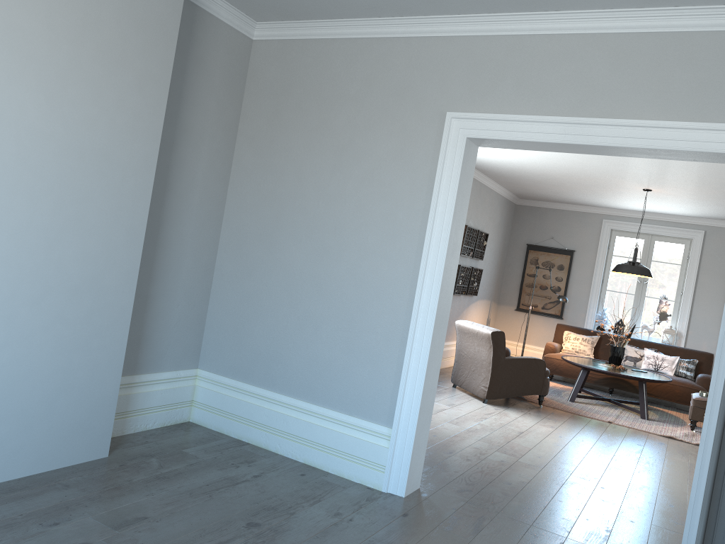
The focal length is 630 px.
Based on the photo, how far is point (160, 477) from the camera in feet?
10.7

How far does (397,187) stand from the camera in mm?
3730

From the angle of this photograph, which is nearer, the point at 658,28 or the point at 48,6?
the point at 48,6

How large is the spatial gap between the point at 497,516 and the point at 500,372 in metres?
3.24

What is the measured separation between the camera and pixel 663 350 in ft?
29.3

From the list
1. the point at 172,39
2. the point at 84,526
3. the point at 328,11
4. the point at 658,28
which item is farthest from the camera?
the point at 328,11

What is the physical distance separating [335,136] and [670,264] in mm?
7456

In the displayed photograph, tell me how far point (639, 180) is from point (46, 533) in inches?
272

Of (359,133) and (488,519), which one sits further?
(359,133)

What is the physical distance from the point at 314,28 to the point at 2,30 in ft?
6.40

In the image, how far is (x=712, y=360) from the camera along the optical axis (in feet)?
29.0

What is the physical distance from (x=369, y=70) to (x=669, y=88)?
5.56 feet

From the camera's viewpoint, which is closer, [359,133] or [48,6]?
[48,6]

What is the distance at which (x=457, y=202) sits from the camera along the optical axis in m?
3.57

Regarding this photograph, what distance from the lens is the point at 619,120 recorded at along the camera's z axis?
313cm

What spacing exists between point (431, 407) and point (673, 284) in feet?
23.8

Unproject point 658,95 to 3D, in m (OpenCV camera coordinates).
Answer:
(1.46, -0.85, 3.09)

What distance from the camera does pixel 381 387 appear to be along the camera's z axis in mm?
3688

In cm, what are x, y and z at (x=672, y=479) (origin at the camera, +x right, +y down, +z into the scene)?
(243, 166, 492)

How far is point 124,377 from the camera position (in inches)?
149

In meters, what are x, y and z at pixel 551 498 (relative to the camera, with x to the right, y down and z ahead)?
(1.20, 1.46, 3.98)

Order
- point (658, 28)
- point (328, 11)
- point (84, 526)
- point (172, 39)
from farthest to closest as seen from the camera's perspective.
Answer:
point (328, 11) → point (172, 39) → point (658, 28) → point (84, 526)

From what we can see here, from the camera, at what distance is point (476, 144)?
3.69 m
